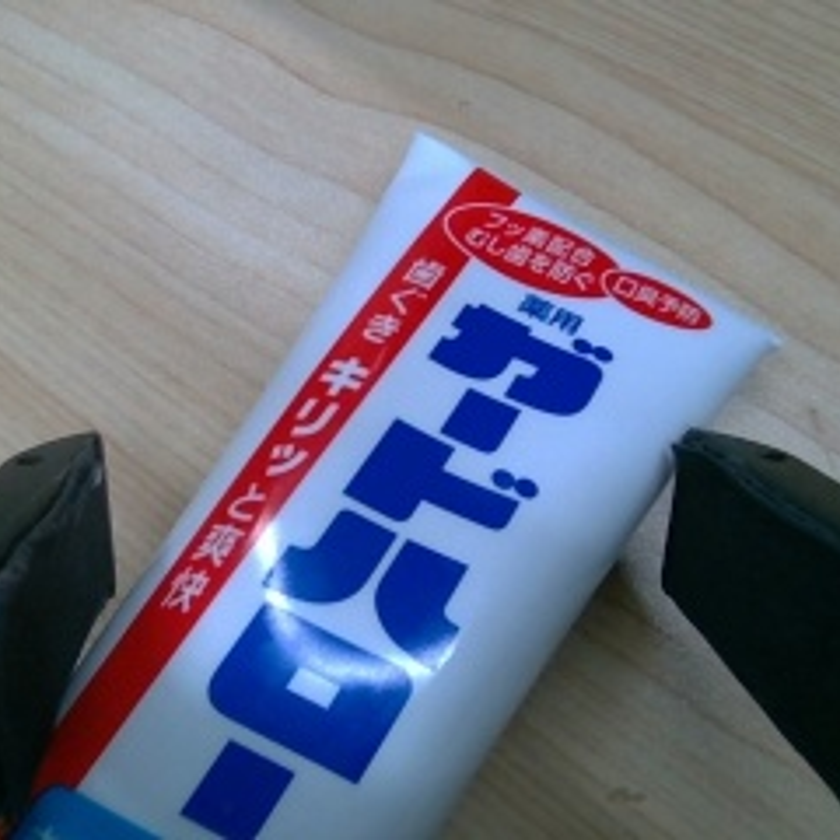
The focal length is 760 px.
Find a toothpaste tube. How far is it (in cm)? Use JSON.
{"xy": [323, 649], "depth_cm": 8.3}
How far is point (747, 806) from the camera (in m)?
0.101
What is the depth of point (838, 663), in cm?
6.6
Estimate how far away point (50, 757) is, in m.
0.071
